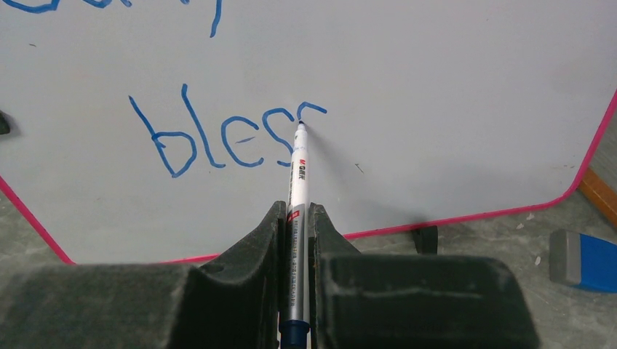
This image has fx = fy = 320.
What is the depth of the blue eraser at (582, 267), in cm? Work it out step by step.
True size: about 4.5 cm
Edge pixels: (578, 287), (589, 235)
Size in the image = sqrt((589 - 578)^2 + (287 - 235)^2) = 53 px
Depth = focal length * true size / size in the image = 320 * 4.5 / 53 = 27.2 cm
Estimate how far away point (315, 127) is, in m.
0.201
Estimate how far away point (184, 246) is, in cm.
24.5
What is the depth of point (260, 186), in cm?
22.1
